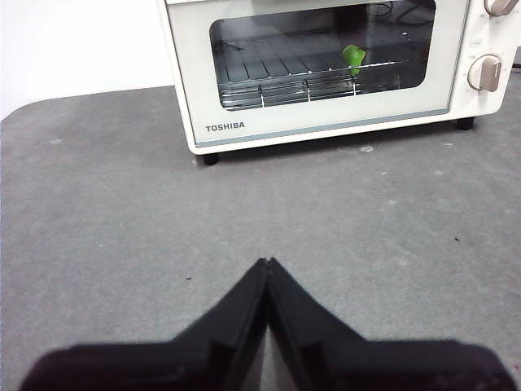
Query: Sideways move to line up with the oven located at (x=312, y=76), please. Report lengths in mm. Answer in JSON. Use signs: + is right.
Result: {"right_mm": 48}
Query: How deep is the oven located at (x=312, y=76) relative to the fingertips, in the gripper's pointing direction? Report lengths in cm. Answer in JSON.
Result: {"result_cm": 31.1}
